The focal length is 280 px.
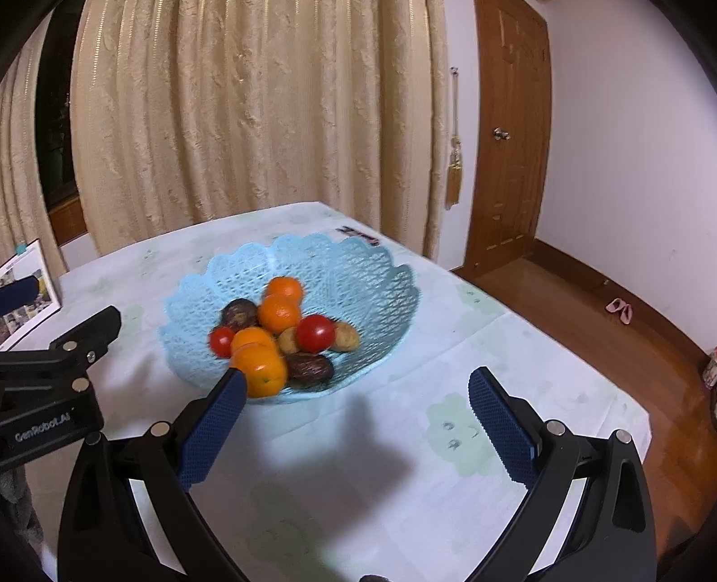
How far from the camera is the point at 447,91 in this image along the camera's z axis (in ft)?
2.44

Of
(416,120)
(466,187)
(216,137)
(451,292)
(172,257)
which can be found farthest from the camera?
(466,187)

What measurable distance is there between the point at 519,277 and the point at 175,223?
6.648 ft

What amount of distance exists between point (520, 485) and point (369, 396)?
12.5cm

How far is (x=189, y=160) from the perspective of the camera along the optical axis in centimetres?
52.4

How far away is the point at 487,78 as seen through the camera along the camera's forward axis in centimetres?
99.6

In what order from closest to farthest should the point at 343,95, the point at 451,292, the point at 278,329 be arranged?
the point at 278,329, the point at 451,292, the point at 343,95

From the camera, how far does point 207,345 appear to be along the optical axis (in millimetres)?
208

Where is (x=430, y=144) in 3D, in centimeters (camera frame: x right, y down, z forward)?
(25.0, -50.8, 84.2)

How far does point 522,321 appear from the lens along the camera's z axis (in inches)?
9.89

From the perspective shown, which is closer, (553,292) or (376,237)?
(376,237)

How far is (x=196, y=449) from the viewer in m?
0.06

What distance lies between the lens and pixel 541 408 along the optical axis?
164 millimetres

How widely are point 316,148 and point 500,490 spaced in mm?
855

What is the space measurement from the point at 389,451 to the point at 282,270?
21.6 cm

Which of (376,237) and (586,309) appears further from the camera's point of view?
(586,309)

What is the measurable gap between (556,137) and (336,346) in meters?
2.34

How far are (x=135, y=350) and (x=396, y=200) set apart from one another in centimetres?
87.1

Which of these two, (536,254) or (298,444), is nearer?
(298,444)

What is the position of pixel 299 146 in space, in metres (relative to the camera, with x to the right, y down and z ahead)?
(-0.176, -0.438, 0.745)

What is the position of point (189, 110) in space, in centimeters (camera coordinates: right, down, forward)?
(-38.6, -41.6, 44.9)

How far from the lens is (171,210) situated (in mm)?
629

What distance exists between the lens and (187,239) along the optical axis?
1.456 ft
